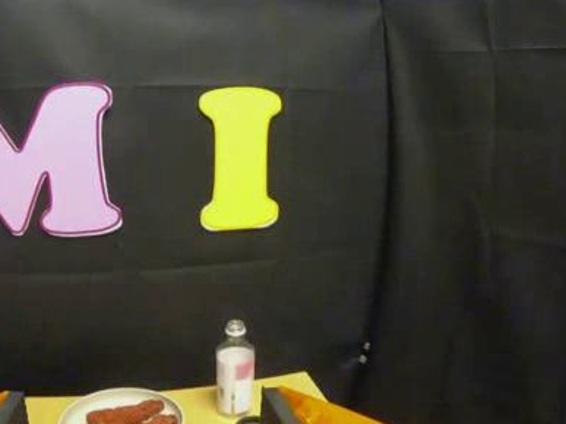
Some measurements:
> Is point (117, 66) less than 100 cm from the camera? Answer yes or no.
yes
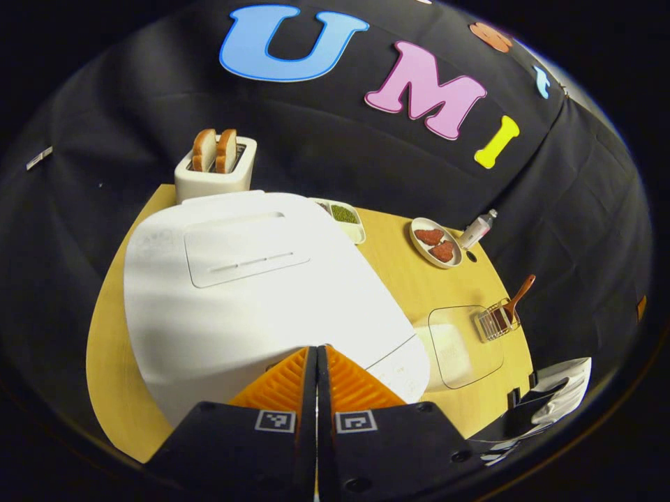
> Is the closed white rice cooker at (257, 279) less than 7.3 cm from the camera? Answer yes or no.
no
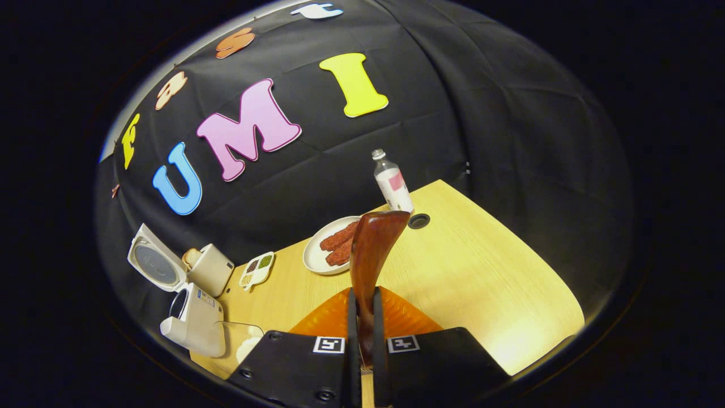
> Is the table at (481, 272) less than 40 cm from the camera? Answer yes or no.
yes
